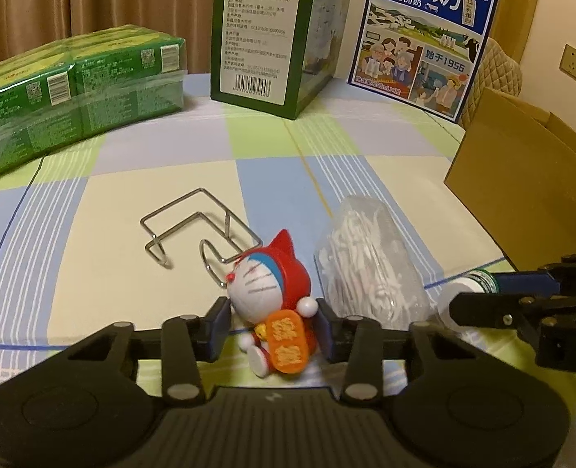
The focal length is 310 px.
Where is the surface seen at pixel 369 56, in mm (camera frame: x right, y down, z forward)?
(153, -323, 477)

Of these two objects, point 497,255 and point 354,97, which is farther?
point 354,97

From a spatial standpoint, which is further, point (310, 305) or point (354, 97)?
point (354, 97)

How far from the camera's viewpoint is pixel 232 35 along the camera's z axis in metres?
0.31

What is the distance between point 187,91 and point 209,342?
410 millimetres

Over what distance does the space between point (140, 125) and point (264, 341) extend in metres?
0.30

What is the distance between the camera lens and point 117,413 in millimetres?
47

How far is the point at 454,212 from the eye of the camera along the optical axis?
292 millimetres

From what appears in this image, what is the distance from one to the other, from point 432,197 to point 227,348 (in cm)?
25.9

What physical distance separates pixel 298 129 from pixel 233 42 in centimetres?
14.0

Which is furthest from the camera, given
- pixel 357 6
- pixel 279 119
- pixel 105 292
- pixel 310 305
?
pixel 357 6

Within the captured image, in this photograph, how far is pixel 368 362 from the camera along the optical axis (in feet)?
0.25

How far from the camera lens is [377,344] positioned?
86 mm

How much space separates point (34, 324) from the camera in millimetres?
140

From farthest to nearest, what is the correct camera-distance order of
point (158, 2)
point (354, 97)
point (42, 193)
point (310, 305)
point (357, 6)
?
point (158, 2), point (357, 6), point (354, 97), point (42, 193), point (310, 305)

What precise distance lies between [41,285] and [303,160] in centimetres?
26.5

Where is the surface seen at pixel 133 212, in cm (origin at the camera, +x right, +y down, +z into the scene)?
(-12.3, -1.7, 22.2)

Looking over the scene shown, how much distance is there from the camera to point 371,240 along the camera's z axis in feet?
0.54

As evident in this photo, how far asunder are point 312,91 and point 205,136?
0.19 m

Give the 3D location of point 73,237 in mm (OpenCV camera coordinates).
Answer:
(-165, 3, 194)

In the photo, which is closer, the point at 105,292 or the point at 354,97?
the point at 105,292

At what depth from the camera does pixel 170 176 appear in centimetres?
26.0

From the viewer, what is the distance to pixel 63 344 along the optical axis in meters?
0.14
